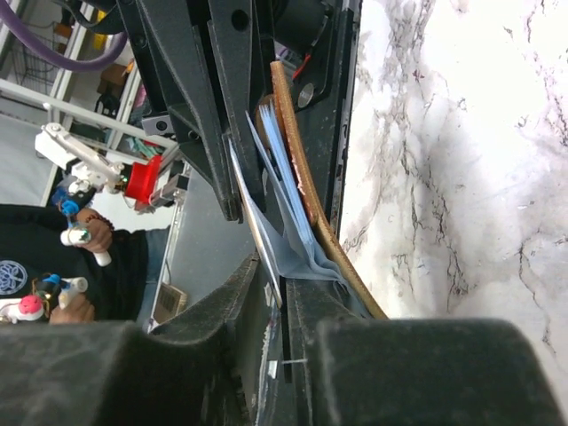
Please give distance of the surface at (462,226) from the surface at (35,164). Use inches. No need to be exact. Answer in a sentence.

The real-world distance between the surface at (462,226) and the surface at (35,164) is approximately 106 inches.

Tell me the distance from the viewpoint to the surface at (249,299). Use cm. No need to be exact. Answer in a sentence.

Along the camera's viewing axis, the surface at (249,299) is 10 centimetres out.

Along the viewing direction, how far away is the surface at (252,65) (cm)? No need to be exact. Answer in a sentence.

Measured from the camera, the surface at (252,65) is 16 centimetres away.

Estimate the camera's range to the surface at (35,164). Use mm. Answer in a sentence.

From the viewpoint of this photo, the surface at (35,164) is 2238 millimetres away.

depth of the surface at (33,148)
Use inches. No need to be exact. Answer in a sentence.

The camera is separated from the surface at (33,148) by 88 inches.

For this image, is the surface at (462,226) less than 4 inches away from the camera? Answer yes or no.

No.

